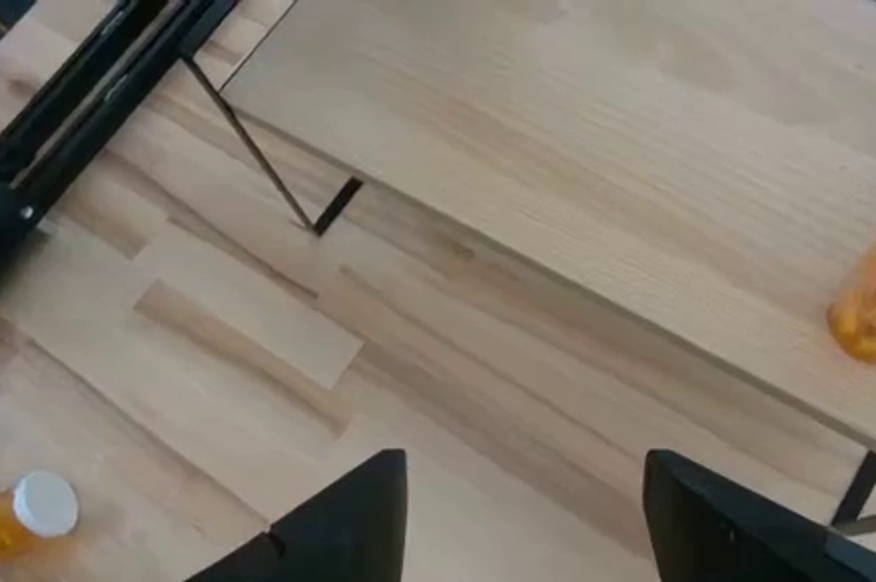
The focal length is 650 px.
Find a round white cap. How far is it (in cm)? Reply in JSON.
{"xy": [44, 491], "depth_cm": 42.8}
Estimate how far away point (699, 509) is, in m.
0.09
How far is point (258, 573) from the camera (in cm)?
6.4
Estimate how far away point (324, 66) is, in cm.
34.7
